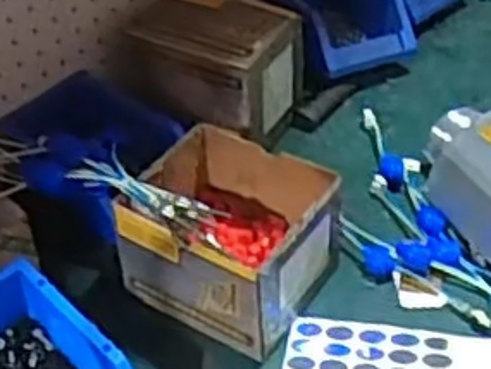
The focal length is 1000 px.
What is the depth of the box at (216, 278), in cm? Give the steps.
Endpoints: (114, 201), (309, 298)
Actual size ≈ 18.5 cm
Size in pixels = sqrt((309 - 114)^2 + (298 - 201)^2) = 218 px
Depth = focal length * actual size / size in pixels = 1000 * 18.5 / 218 = 84.9 cm
